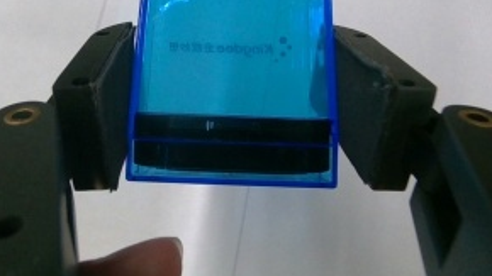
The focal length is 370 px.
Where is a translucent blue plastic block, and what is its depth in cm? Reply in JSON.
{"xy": [234, 124], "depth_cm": 9.1}
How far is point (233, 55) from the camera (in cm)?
9.3
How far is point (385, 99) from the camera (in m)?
0.076
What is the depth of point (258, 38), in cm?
9.3
